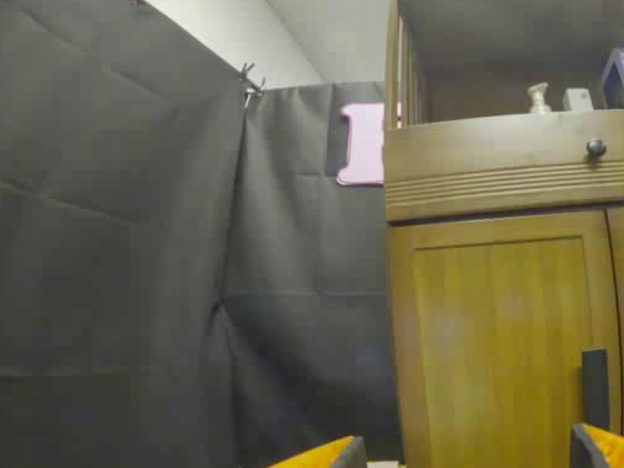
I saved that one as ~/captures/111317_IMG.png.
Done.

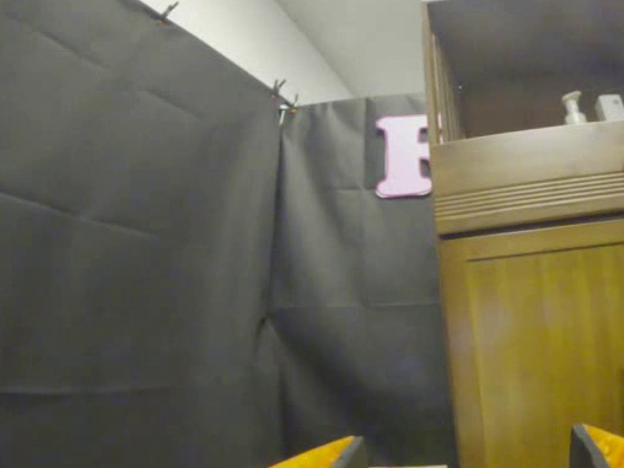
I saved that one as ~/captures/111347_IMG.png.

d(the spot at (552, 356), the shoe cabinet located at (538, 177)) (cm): 29.6
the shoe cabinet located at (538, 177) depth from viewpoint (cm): 48.8
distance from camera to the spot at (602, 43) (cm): 68.6
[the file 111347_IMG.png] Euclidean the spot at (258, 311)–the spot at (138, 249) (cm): 42.2
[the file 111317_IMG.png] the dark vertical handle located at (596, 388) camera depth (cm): 35.6
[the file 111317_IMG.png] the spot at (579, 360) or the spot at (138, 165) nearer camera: spot at (579, 360)
